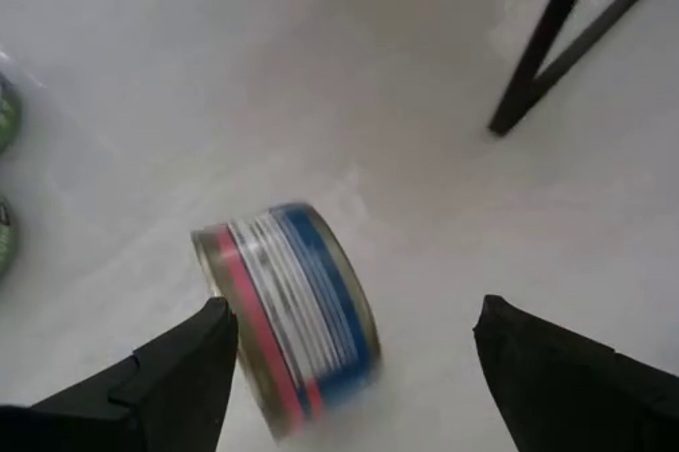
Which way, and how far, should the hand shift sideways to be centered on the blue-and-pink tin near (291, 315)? Left 1.7cm.
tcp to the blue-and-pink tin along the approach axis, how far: 2.1cm.
